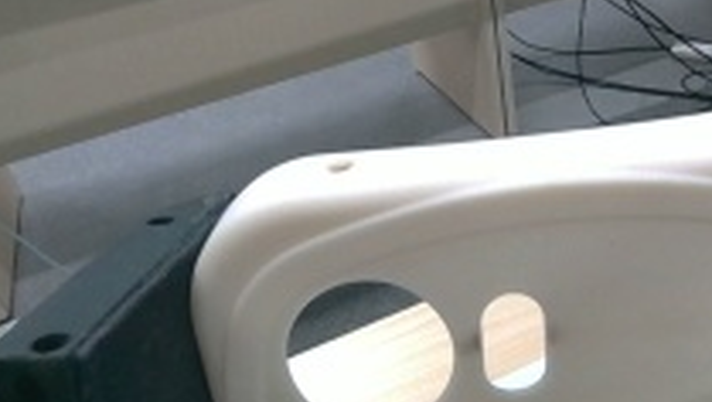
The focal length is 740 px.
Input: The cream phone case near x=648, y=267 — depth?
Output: 7.5 cm
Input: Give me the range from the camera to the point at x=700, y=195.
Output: 7.1 cm
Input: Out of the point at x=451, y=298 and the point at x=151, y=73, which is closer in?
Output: the point at x=451, y=298
